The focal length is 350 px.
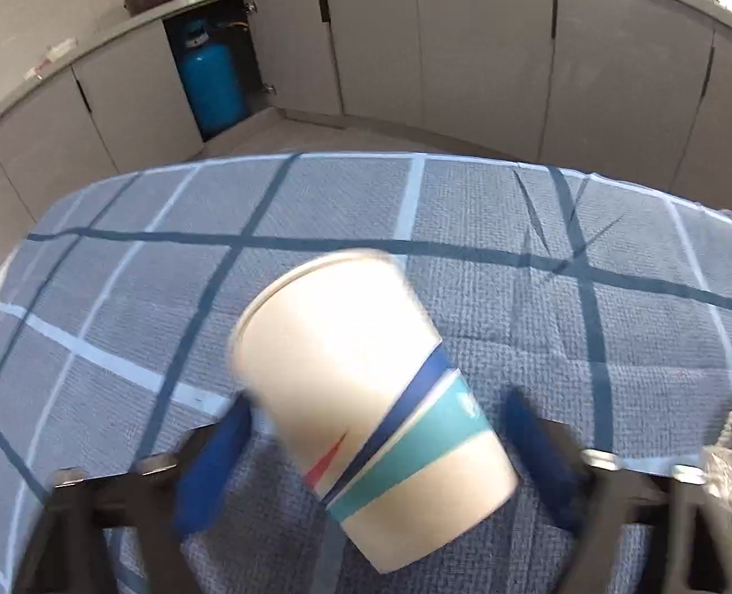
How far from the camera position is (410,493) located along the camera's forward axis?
2.70 inches

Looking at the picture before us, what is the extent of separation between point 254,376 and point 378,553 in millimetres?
57

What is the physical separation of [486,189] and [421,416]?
0.18 meters

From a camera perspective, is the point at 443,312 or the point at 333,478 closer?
the point at 333,478

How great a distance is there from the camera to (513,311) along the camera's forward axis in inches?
6.16

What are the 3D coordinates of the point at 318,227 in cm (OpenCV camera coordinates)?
(-2.9, -4.3, 21.3)

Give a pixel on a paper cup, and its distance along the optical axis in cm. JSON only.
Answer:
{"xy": [373, 420], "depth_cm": 7.6}

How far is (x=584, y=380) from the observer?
131 millimetres

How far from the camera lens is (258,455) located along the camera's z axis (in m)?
0.13

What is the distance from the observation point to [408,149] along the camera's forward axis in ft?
3.98

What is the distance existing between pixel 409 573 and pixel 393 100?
1.32 meters

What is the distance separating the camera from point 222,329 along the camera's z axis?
17.6 cm

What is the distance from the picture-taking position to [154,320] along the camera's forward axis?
187mm

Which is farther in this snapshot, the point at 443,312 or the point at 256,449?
the point at 443,312

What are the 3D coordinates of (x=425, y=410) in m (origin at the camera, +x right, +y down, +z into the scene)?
(0.013, 0.026, 0.076)

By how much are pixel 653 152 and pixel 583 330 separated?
0.94 meters

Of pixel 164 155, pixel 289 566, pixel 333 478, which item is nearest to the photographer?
pixel 333 478

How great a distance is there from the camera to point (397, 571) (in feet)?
0.32
